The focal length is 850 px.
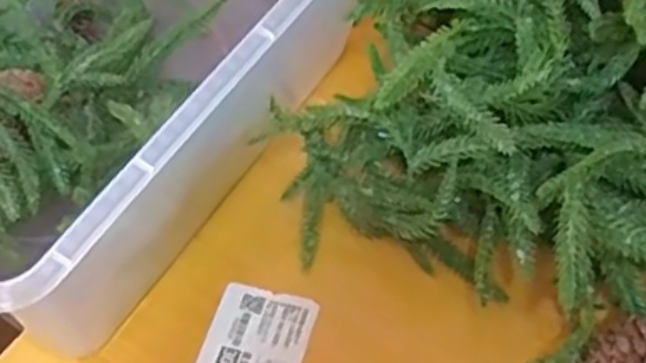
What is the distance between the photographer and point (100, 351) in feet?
1.35

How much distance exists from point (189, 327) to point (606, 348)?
197 mm

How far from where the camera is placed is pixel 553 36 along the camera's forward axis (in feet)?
1.27

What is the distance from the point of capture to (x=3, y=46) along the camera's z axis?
452mm

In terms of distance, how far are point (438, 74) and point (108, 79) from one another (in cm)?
17.1

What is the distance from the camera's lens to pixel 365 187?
42.2 cm

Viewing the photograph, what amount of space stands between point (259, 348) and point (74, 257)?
5.63 inches

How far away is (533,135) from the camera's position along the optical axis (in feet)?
1.24

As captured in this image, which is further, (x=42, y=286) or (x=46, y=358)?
(x=46, y=358)

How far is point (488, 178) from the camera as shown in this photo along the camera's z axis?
385 millimetres

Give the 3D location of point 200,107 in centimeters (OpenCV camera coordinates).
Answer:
(-4.6, -2.8, 32.0)

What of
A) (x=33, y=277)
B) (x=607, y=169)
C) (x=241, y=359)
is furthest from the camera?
(x=241, y=359)

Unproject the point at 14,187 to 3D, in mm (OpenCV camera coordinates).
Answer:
(-138, 3, 389)

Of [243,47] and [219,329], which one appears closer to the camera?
[243,47]

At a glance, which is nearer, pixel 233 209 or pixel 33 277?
pixel 33 277

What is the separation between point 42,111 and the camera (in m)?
0.41

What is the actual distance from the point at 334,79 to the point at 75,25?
15.3 centimetres

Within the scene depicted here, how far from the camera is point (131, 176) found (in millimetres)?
301

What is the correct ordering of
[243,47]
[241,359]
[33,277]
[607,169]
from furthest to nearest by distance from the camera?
1. [241,359]
2. [607,169]
3. [243,47]
4. [33,277]

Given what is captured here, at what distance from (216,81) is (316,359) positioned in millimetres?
148

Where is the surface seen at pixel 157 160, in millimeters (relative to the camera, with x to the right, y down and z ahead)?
(-59, -8, 309)

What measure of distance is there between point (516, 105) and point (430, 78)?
0.04 m

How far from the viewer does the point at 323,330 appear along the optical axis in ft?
1.35
